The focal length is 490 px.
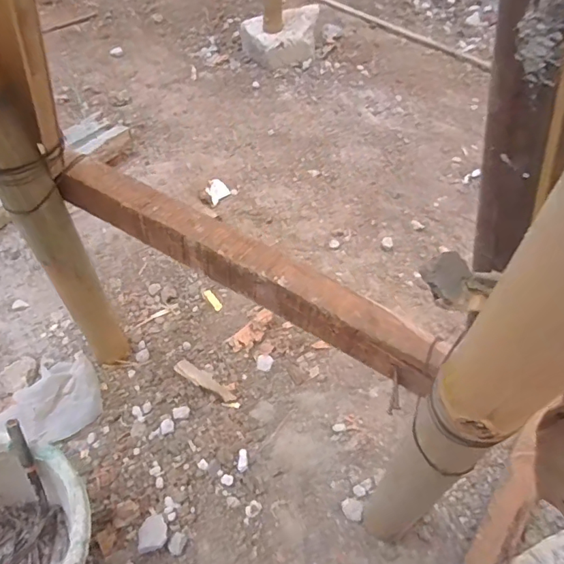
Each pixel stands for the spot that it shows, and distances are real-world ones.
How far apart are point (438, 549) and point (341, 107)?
3.747 feet

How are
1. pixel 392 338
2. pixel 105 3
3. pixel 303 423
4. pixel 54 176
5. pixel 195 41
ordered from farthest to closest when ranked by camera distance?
pixel 105 3 → pixel 195 41 → pixel 303 423 → pixel 54 176 → pixel 392 338

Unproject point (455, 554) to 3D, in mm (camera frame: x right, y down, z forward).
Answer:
(257, 404, 720)

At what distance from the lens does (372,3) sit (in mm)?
1852

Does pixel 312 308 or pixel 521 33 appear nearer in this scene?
pixel 521 33

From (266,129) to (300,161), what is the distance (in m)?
0.165

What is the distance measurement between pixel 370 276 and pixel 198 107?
2.413ft

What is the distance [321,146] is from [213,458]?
0.837 metres

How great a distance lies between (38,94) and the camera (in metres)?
0.417

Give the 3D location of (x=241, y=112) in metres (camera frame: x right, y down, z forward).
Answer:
(-0.115, -0.480, 1.378)

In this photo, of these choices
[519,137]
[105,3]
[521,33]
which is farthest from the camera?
[105,3]

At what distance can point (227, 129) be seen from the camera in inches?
52.24

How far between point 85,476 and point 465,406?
0.675 meters

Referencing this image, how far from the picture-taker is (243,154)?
125.6 centimetres

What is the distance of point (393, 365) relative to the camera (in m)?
0.422

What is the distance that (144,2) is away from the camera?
1825mm

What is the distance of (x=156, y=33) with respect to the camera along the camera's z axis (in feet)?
5.458

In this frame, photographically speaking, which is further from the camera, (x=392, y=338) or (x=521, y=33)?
(x=392, y=338)

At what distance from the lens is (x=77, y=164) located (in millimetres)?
532

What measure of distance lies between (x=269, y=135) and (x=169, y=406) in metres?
0.790

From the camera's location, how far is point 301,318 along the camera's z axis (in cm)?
45.7

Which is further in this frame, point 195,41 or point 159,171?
point 195,41

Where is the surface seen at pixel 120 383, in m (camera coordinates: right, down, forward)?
(-0.283, 0.178, 0.854)
